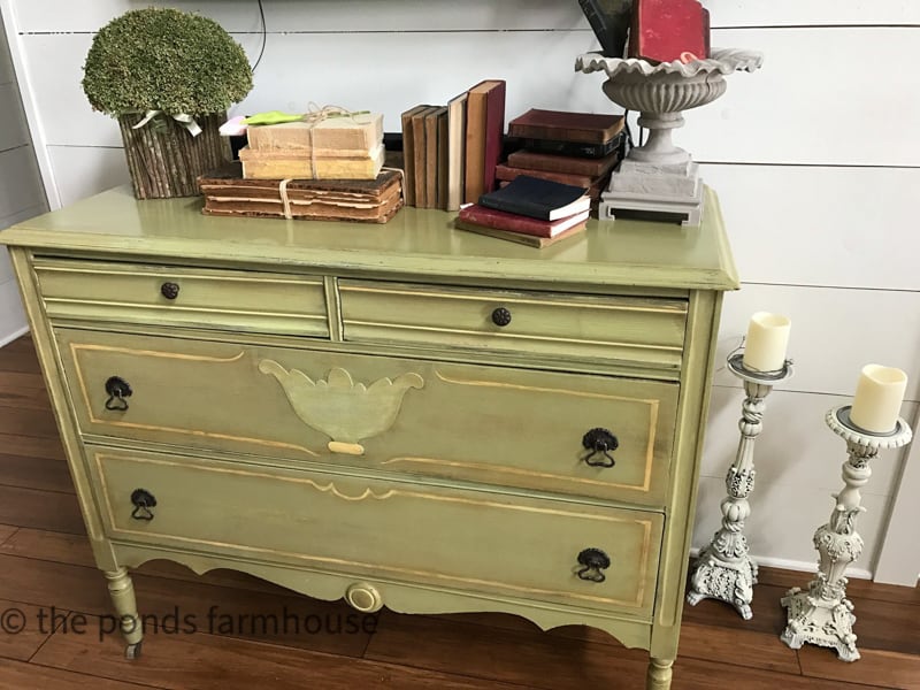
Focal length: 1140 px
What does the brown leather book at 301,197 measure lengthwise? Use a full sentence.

At its longest, the brown leather book at 301,197 measures roughly 0.30 m.

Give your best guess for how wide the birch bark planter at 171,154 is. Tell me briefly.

The birch bark planter at 171,154 is roughly 0.16 m across.

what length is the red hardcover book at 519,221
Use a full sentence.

The length of the red hardcover book at 519,221 is about 0.18 m.

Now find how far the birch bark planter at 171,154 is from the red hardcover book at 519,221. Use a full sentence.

The distance separating the red hardcover book at 519,221 and the birch bark planter at 171,154 is roughly 0.59 m.

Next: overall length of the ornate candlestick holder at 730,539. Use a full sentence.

The estimated length of the ornate candlestick holder at 730,539 is 0.41 m.

